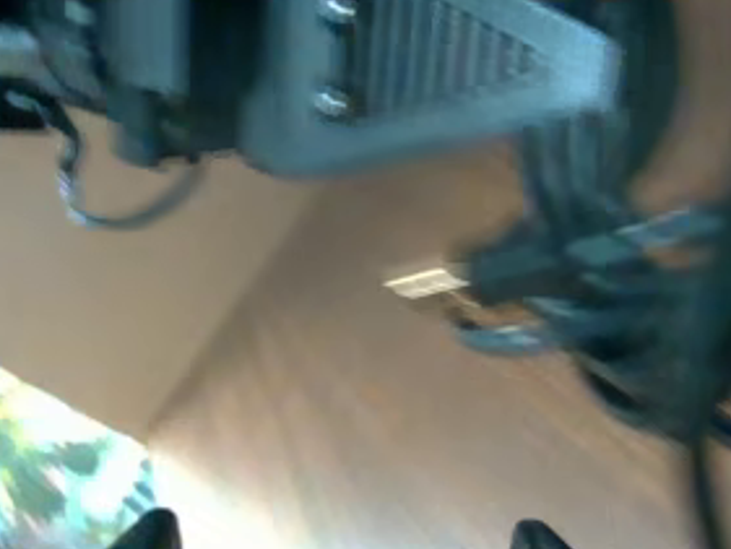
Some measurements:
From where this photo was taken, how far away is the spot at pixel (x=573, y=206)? 17.6 centimeters
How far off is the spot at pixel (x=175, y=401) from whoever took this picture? 85.7 centimeters
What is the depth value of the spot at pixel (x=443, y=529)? 41.5 centimeters
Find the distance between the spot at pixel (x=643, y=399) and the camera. 14.7 centimeters
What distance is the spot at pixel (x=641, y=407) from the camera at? 14.9 centimeters
